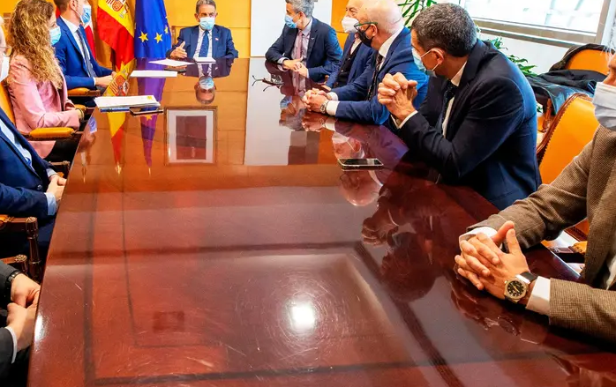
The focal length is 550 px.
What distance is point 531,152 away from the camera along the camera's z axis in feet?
6.48

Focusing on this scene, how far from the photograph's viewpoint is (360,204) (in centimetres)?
158

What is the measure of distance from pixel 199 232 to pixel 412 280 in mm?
517

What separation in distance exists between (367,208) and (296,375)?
0.73 meters

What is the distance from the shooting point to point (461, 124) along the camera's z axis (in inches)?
76.1

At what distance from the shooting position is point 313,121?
101 inches

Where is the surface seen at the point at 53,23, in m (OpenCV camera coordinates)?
(-1.43, -0.95, 2.93)

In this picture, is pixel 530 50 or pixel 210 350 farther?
pixel 530 50

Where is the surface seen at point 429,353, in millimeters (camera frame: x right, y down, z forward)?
(205, 276, 975)

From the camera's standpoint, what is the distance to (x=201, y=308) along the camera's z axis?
1040 mm

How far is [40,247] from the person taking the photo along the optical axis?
195 centimetres

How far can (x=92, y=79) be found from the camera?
144 inches

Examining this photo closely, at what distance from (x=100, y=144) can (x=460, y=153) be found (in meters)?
1.30

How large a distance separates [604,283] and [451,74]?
3.14ft

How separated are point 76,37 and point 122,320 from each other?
3297 millimetres

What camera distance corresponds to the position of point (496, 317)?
3.59ft

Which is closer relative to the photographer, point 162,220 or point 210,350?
point 210,350

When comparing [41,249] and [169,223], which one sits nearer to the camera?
[169,223]

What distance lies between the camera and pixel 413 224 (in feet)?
4.86

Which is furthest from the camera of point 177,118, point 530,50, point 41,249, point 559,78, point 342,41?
point 342,41

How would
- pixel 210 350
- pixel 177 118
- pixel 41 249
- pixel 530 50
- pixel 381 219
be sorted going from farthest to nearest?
pixel 530 50 > pixel 177 118 > pixel 41 249 > pixel 381 219 > pixel 210 350

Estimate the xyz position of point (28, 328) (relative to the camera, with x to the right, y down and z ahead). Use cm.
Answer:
(-63, 31, 119)

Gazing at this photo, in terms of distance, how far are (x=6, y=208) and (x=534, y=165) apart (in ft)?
6.04
